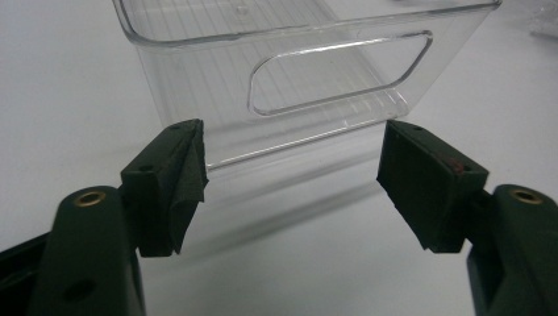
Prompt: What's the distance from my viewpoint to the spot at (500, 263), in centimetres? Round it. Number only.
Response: 6

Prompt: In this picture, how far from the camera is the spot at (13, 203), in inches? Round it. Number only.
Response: 5

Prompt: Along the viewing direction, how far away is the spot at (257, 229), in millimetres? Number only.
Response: 138

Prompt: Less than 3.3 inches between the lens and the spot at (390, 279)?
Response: nope

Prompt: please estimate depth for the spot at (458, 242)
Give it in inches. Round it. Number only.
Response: 3

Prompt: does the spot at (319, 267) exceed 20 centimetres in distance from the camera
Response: nope

